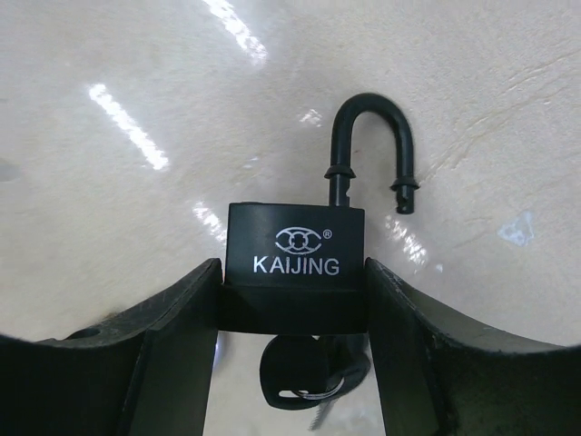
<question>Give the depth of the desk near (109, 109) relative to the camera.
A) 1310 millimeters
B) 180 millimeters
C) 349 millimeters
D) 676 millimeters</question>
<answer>B</answer>
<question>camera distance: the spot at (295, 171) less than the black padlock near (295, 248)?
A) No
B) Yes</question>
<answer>A</answer>
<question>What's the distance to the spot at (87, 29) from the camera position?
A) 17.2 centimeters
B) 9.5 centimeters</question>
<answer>A</answer>
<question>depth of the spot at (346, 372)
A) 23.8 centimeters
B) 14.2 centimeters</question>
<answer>B</answer>
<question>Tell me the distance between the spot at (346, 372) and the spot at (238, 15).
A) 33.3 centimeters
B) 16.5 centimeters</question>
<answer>B</answer>
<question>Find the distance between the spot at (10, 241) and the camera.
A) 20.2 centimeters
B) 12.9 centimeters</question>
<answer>A</answer>
